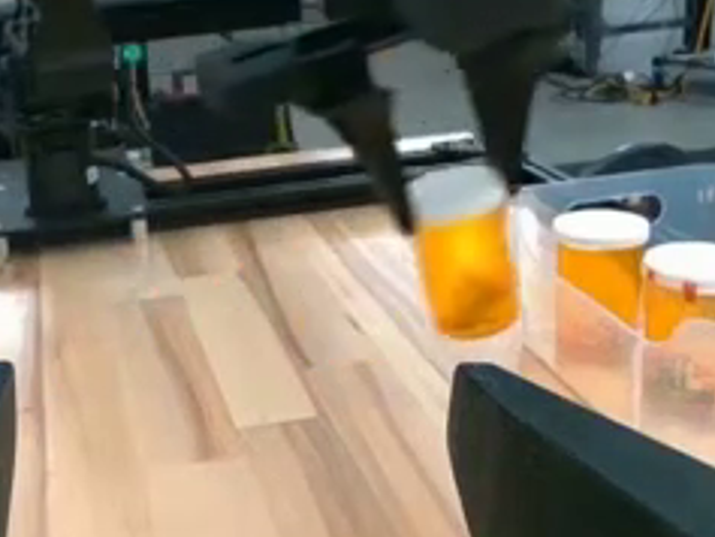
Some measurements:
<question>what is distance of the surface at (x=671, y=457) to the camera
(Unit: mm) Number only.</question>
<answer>88</answer>
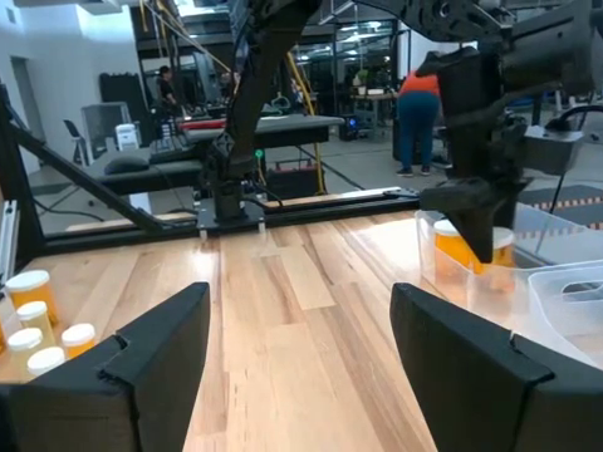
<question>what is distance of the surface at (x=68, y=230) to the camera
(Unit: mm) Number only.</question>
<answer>760</answer>
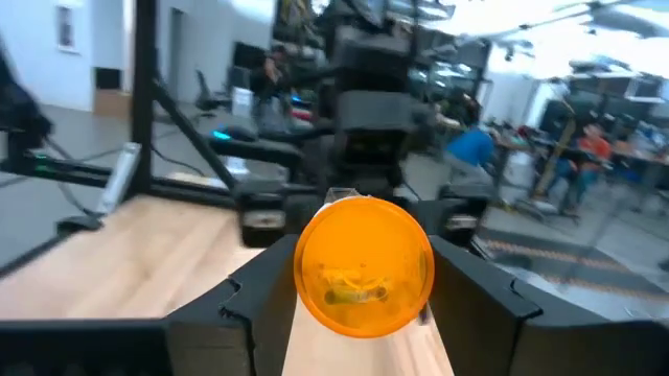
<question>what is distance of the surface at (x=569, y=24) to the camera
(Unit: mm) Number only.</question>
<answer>4466</answer>
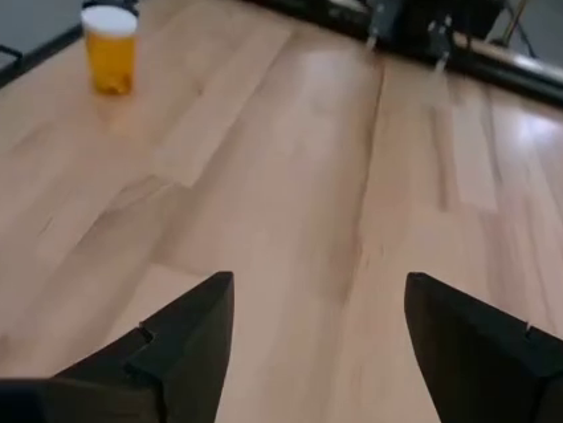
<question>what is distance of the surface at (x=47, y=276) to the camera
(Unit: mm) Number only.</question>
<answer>262</answer>
